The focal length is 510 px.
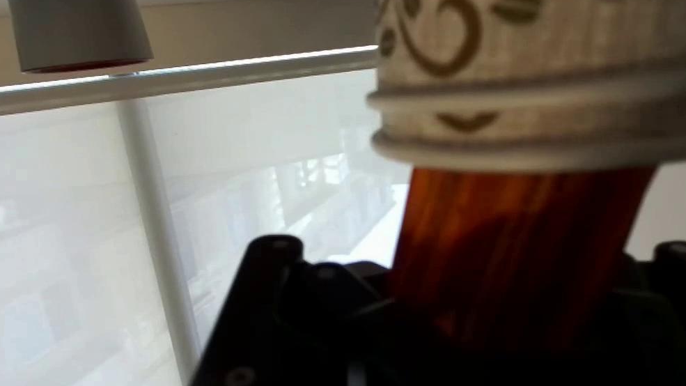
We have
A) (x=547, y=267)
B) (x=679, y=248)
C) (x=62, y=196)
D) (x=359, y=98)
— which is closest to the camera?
(x=547, y=267)

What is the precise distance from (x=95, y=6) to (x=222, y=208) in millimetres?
729

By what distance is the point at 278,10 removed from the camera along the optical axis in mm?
924

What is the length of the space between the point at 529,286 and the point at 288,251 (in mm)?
62

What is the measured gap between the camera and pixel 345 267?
12.2 cm

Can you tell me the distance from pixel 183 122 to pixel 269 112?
16.3 centimetres

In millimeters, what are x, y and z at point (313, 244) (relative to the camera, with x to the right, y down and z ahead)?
(-65, 115, 1152)

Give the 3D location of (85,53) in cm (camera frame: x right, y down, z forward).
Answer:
(-17.1, -9.3, 35.4)

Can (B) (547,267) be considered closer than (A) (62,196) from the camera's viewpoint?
Yes

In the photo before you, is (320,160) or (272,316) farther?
(320,160)

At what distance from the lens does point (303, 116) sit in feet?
3.498

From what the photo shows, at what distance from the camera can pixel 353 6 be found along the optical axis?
0.963m

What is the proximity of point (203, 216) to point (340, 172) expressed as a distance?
0.969 feet

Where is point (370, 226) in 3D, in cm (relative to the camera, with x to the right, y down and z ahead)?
(6.6, 7.6, 118.4)

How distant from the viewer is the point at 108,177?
98.0 cm

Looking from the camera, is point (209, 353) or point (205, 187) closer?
point (209, 353)

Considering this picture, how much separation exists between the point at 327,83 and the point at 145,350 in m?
0.660

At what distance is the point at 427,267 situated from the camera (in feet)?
0.315

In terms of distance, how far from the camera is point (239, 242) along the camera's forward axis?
109.5 cm

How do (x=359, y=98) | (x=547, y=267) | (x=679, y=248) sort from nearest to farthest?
(x=547, y=267), (x=679, y=248), (x=359, y=98)

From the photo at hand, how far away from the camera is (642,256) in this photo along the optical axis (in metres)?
1.028

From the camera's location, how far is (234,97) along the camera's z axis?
3.325ft

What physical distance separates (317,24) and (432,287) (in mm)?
926
